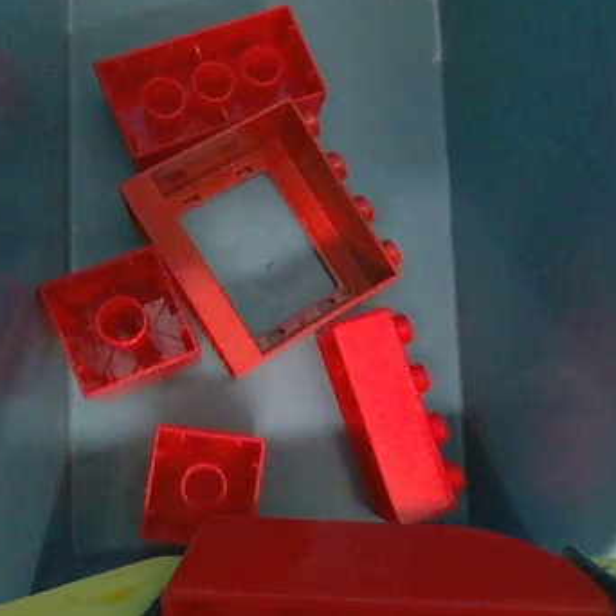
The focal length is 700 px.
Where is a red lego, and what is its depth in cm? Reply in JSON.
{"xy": [184, 89], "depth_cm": 21.5}
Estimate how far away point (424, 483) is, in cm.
20.6
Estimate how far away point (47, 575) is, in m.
0.18
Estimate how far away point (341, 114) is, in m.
0.24
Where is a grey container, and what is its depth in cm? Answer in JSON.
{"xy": [492, 40], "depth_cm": 21.2}
